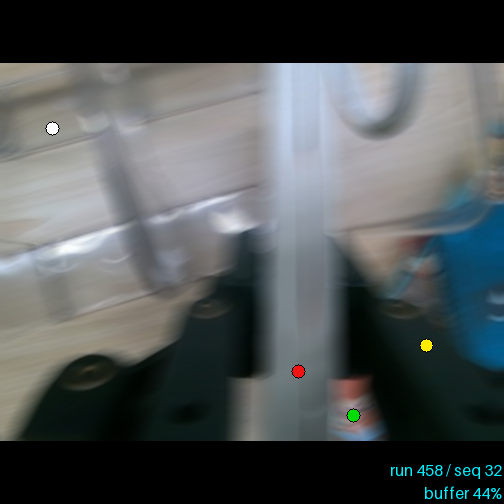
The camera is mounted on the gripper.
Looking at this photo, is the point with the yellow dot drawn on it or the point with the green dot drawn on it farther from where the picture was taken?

The point with the green dot drawn on it.

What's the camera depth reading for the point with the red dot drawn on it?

2.9 in.

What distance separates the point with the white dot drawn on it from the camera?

8.0 in.

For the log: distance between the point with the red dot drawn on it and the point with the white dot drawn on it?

8.2 in.

